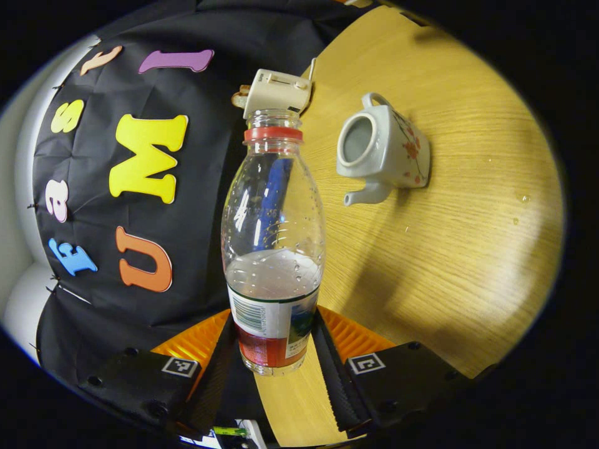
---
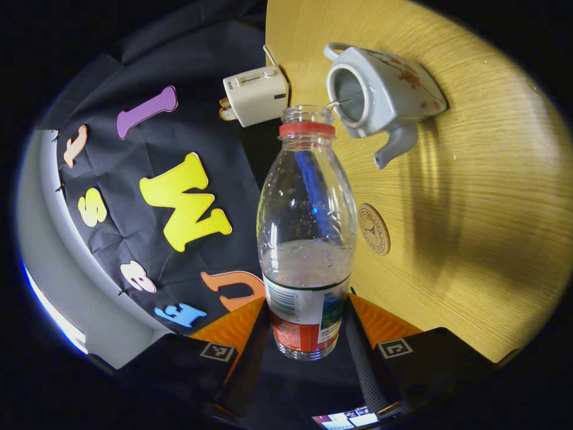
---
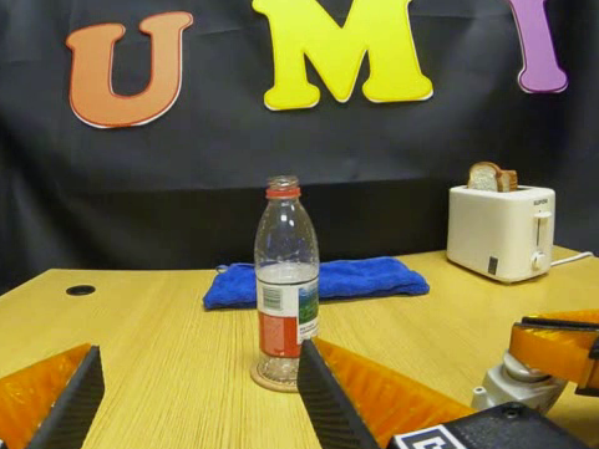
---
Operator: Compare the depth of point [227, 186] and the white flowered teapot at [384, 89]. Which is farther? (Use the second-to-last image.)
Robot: Point [227, 186].
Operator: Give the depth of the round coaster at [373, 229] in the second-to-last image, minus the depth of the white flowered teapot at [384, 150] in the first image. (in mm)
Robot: 193 mm.
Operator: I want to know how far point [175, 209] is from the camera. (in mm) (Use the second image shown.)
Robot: ~630 mm.
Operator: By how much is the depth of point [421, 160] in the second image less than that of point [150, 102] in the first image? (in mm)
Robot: 256 mm.
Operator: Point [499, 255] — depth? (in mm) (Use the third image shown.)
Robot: ~552 mm.
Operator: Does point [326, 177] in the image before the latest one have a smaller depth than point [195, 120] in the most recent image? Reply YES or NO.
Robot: YES.
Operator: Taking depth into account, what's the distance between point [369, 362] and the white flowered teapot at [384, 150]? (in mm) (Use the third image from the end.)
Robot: ~151 mm.
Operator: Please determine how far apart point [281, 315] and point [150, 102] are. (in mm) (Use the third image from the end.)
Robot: ~795 mm.
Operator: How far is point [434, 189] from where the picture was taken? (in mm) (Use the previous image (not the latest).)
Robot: ~147 mm.
